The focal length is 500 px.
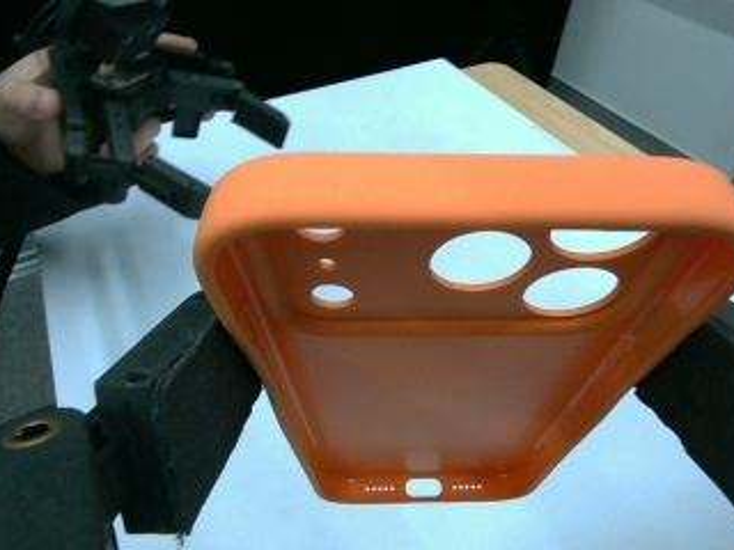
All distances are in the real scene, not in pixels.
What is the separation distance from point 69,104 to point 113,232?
0.181m

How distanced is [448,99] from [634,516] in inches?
18.91

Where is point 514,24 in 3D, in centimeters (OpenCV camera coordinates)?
(45.3, -77.0, 148.8)

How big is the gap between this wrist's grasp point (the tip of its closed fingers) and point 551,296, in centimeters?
29.4

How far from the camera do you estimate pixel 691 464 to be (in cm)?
28.3

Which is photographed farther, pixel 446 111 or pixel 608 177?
pixel 446 111

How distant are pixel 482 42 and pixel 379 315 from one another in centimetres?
168.5

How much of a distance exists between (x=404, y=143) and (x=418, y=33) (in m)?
0.847

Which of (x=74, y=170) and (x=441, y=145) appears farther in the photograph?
(x=441, y=145)

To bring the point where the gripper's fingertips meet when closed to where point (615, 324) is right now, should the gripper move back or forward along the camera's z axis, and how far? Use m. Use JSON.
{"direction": "back", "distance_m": 0.030}

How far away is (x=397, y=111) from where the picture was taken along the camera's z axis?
0.576 metres

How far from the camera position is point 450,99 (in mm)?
594

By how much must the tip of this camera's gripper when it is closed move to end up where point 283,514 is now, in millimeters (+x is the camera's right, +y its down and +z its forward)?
(-63, 125, 166)

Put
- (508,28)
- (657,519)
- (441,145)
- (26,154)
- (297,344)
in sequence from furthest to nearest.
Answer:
(508,28), (441,145), (26,154), (657,519), (297,344)

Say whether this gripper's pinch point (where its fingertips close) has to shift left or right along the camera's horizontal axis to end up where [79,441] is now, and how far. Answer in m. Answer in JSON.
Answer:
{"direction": "left", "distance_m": 0.051}

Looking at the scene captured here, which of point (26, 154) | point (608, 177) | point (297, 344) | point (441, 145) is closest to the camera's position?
point (608, 177)

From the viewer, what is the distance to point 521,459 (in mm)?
160

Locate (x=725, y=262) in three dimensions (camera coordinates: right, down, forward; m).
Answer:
(0.046, -0.002, 0.060)

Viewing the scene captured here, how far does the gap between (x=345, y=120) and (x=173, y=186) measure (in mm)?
327

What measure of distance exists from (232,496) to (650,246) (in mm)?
278

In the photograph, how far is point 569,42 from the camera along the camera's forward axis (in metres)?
1.660

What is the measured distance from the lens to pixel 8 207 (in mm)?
345

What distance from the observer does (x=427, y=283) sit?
7.5 centimetres

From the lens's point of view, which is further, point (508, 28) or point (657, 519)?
point (508, 28)

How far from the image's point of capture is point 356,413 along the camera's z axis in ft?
0.392

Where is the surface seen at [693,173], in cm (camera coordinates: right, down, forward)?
(4.0, -1.2, 5.7)

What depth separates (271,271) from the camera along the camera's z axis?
0.241 ft
